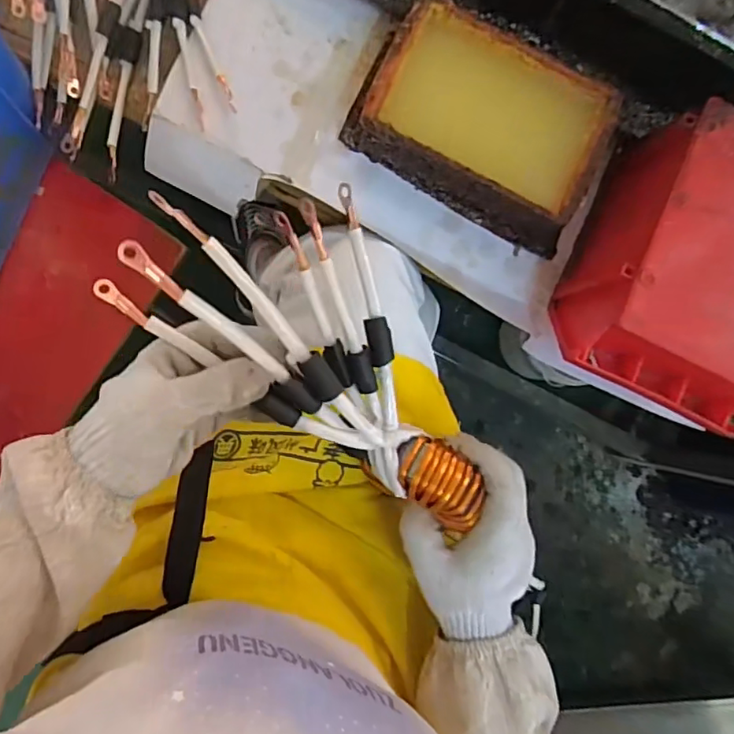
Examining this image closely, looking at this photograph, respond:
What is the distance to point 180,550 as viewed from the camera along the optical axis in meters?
0.413

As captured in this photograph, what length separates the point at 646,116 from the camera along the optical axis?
22.31 inches

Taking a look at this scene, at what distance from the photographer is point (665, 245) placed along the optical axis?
1.464 feet

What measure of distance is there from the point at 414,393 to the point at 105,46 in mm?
422

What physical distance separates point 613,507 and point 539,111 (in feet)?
3.760

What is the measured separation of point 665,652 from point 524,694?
1.300m

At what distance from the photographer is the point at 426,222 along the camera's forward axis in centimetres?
53.8

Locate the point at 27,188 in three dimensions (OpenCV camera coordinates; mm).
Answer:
(-337, -177, 527)

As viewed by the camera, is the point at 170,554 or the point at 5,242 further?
the point at 5,242

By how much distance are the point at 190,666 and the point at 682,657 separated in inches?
63.52

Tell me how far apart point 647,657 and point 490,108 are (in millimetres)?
1434

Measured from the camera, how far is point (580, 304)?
0.487 meters

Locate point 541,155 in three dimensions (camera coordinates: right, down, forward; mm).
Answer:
(151, -186, 504)

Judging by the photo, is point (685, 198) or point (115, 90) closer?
point (685, 198)

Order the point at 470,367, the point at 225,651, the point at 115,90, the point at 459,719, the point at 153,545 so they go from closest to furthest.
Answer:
1. the point at 225,651
2. the point at 459,719
3. the point at 153,545
4. the point at 115,90
5. the point at 470,367

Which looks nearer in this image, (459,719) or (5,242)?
(459,719)

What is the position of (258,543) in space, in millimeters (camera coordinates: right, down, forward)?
(-84, 134, 428)

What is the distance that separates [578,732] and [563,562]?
55.8 cm

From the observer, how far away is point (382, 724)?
0.278 metres

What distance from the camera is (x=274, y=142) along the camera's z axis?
51.1cm

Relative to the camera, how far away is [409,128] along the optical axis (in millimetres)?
497

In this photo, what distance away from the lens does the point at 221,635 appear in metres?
0.281

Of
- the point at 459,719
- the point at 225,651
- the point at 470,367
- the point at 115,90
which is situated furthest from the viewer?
the point at 470,367
